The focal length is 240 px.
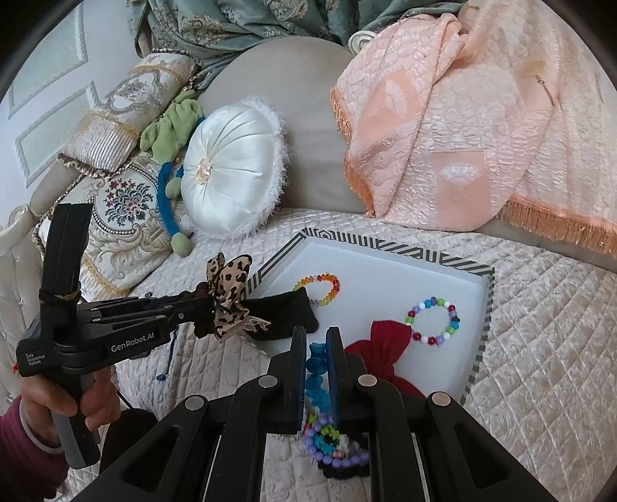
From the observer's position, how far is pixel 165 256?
0.636m

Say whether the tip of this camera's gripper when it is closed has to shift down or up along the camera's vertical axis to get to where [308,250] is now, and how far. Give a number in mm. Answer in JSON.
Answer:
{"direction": "up", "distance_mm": 81}

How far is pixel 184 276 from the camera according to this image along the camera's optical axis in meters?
0.522

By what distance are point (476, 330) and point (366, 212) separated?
364 millimetres

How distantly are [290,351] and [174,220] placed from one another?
704 millimetres

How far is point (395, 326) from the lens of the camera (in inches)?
9.59

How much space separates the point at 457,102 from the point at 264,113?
426mm

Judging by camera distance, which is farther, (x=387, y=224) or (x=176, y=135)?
(x=176, y=135)

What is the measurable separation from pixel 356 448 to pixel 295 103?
63.4cm

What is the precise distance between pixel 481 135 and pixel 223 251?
58.5 cm

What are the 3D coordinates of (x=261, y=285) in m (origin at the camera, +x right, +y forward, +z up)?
(-0.080, 0.385, -0.019)

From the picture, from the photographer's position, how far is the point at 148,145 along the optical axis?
0.597m

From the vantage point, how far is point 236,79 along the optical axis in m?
0.511

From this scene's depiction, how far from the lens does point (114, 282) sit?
0.516m

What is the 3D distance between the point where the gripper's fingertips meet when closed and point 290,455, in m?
0.161

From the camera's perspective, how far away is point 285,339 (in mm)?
305

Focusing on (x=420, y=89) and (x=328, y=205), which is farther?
(x=328, y=205)

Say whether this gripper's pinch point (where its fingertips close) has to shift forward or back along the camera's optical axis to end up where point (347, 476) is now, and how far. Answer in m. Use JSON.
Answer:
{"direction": "forward", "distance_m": 0.027}

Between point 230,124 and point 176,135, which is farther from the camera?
point 176,135

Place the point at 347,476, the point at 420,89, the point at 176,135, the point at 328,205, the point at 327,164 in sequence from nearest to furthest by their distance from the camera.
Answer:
the point at 347,476, the point at 420,89, the point at 327,164, the point at 328,205, the point at 176,135

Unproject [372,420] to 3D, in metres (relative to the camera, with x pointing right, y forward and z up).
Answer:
(0.020, 0.064, -0.046)

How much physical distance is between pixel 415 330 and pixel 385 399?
21.8 centimetres

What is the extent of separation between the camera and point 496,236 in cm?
32.6

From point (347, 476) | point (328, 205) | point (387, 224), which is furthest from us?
point (328, 205)

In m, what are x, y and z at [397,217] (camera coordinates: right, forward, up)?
(0.169, 0.433, 0.110)

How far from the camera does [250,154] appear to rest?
0.463 metres

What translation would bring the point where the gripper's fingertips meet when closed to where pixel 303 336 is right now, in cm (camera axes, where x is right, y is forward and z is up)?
(-0.4, -1.6, 0.6)
